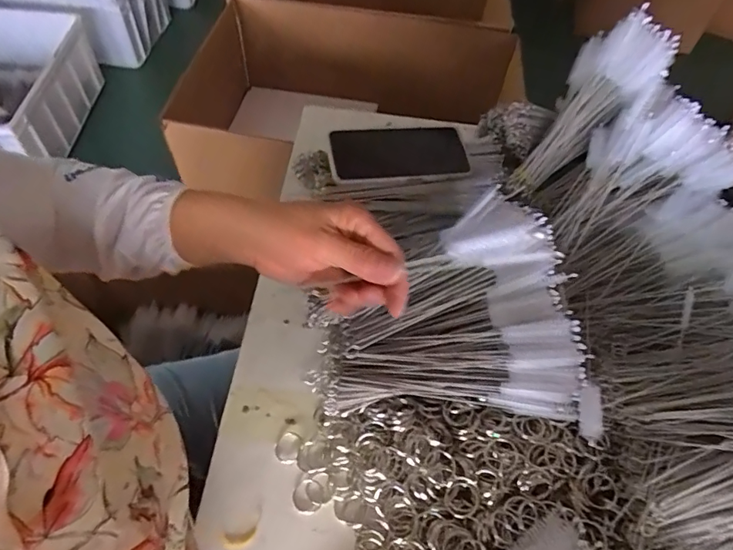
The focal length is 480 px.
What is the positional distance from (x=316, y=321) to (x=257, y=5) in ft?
2.623

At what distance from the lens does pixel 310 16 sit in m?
0.985

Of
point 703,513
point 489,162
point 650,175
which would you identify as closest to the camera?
point 703,513

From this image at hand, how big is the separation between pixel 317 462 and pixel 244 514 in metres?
0.067

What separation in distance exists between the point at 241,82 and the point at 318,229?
0.927 meters

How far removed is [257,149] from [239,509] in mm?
525

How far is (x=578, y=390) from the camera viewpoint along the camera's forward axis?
1.236ft

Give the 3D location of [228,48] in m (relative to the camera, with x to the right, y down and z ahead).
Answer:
(-0.305, -0.499, 1.062)

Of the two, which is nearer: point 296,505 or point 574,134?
point 296,505

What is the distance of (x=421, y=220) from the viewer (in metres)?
0.539

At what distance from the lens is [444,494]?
36.5 cm

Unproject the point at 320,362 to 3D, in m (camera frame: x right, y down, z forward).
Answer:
(-0.044, 0.083, 0.454)

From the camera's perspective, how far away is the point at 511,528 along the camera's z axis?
0.341m

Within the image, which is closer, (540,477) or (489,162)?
(540,477)

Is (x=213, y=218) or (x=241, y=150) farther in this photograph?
(x=241, y=150)

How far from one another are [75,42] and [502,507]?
1.902 metres

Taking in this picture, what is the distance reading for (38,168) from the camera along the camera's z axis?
0.371 meters

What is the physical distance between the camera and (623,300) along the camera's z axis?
1.504 feet

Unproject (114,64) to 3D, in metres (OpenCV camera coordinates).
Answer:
(-0.957, -0.800, 1.828)

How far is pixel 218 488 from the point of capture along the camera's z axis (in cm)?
38.5

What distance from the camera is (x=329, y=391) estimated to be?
1.308 ft

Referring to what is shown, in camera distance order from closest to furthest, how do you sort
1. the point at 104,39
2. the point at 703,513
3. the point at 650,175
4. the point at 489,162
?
1. the point at 703,513
2. the point at 650,175
3. the point at 489,162
4. the point at 104,39

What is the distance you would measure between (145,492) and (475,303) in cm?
28.4
